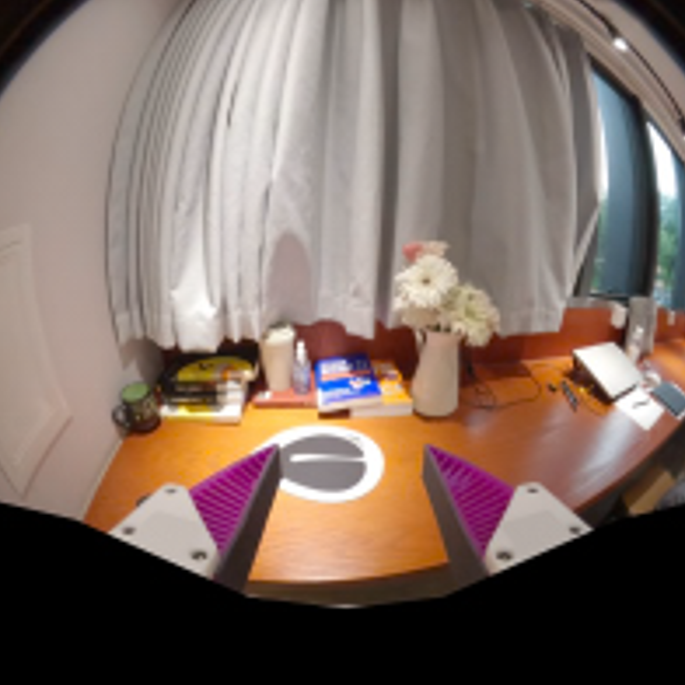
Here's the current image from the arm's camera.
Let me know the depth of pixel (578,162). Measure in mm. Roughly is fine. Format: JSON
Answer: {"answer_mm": 579}
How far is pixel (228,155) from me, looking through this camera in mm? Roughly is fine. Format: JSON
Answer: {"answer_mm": 474}
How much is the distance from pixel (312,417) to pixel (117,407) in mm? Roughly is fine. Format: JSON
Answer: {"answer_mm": 483}
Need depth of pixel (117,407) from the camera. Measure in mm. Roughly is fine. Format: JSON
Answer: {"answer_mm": 559}
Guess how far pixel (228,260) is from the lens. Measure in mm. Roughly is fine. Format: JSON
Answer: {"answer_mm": 560}
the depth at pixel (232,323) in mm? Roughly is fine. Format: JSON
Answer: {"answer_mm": 612}
